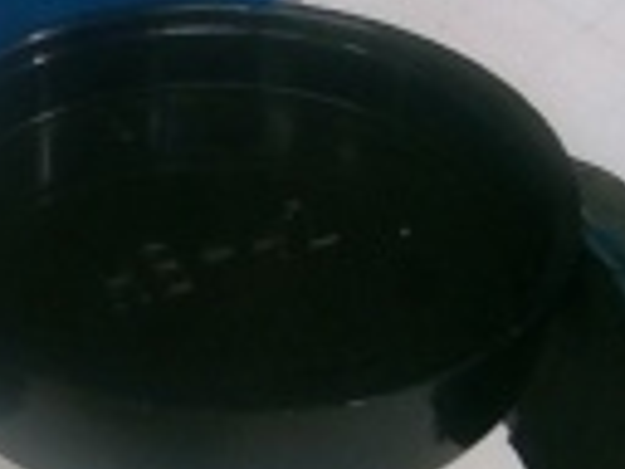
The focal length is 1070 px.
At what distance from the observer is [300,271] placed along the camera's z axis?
0.099 metres

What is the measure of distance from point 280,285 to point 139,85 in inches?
1.38

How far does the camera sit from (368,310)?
9.5 cm

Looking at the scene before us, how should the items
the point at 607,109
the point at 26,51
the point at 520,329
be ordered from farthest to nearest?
the point at 607,109 > the point at 26,51 > the point at 520,329

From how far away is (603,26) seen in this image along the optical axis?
311 millimetres

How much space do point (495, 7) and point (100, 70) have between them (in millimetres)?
206

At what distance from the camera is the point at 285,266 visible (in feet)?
0.324

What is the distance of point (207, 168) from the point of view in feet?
0.375

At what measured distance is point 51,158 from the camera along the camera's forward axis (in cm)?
11.4

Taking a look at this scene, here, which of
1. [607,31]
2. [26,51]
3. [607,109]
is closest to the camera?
[26,51]

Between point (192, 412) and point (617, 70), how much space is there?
0.250 meters

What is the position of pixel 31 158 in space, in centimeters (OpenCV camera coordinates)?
(-3.1, -0.8, 11.2)

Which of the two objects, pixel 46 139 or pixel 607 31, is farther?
pixel 607 31

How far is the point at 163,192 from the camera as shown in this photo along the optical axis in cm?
11.0

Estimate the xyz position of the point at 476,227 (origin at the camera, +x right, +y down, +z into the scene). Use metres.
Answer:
(0.015, -0.001, 0.102)

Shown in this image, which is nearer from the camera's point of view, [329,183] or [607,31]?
[329,183]

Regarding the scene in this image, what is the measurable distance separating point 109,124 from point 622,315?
0.195 ft

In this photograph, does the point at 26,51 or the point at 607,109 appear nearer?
the point at 26,51

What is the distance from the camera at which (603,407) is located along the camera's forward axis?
8.6 centimetres

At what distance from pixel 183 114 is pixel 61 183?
1.7cm

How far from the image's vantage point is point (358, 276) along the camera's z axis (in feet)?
0.323

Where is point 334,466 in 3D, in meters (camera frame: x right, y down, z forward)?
(0.001, 0.016, 0.078)
